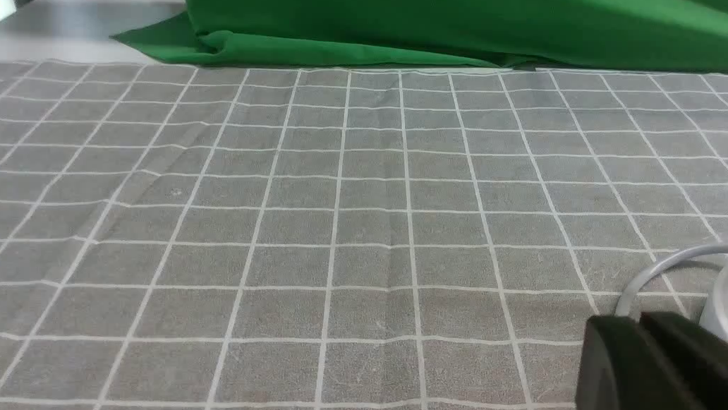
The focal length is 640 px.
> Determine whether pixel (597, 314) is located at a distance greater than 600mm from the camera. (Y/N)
N.
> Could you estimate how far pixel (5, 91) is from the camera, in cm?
57.0cm.
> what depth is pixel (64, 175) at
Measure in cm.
45.4cm.
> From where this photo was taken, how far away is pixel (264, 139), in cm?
49.0cm.
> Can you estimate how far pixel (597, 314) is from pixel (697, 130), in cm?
23.3cm.
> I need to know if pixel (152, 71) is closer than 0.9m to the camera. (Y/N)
Y.
